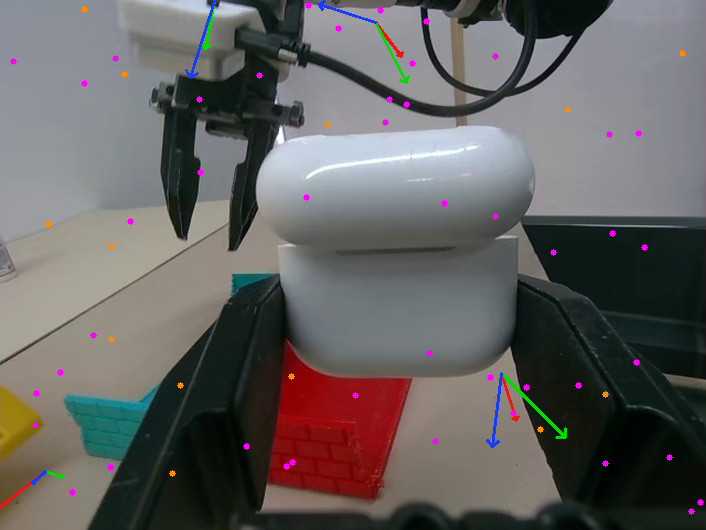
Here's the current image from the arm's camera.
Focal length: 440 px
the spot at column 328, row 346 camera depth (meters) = 0.090
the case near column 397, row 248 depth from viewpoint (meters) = 0.085
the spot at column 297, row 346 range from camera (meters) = 0.093
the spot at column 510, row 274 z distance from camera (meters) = 0.086
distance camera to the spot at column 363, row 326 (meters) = 0.088
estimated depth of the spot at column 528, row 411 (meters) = 0.082
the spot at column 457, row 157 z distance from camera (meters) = 0.072
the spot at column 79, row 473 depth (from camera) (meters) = 0.195
